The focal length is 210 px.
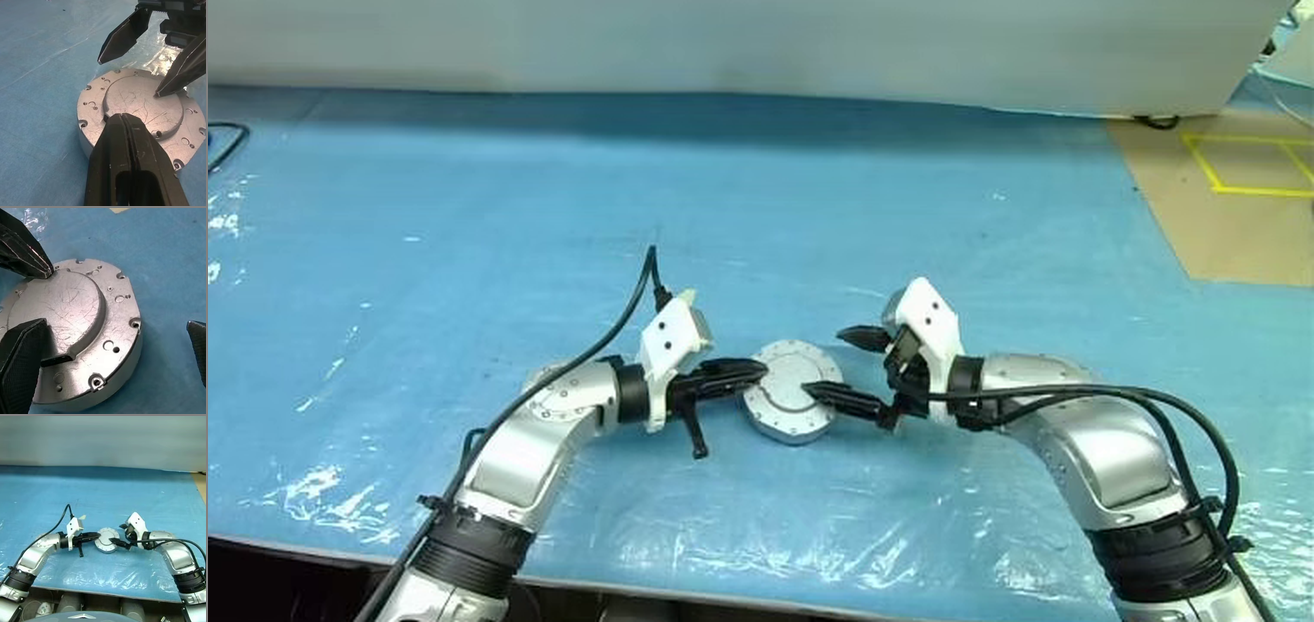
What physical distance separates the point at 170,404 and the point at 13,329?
96mm

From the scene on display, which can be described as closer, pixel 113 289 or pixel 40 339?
pixel 40 339

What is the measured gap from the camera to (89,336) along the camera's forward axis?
10.2cm

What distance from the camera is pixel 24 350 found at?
0.236ft

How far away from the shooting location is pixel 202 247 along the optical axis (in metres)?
0.181

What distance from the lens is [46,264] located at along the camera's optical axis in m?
0.119

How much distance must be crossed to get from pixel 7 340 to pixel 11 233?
0.256ft

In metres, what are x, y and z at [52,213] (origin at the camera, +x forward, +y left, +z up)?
(0.253, 0.063, 0.122)

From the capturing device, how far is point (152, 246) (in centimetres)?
19.1

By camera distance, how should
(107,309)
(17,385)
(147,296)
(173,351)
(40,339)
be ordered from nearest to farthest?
(17,385)
(40,339)
(107,309)
(173,351)
(147,296)

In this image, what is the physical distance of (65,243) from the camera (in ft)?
0.711

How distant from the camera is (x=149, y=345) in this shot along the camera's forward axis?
0.142 meters

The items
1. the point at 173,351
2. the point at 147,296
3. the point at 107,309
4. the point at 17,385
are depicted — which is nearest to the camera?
the point at 17,385

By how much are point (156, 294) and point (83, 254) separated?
8.3 centimetres

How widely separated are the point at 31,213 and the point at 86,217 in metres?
0.081

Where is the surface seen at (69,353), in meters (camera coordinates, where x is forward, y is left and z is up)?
(0.097, 0.016, -0.020)

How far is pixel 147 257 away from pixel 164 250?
1.7 centimetres

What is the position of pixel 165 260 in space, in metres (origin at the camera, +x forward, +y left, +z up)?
(0.180, -0.053, 0.044)

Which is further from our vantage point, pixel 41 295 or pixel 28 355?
pixel 41 295

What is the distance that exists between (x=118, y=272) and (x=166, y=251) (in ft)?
0.270

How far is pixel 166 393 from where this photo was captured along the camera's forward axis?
123 millimetres

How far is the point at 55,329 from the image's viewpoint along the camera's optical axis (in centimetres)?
10.5

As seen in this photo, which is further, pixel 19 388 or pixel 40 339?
pixel 40 339
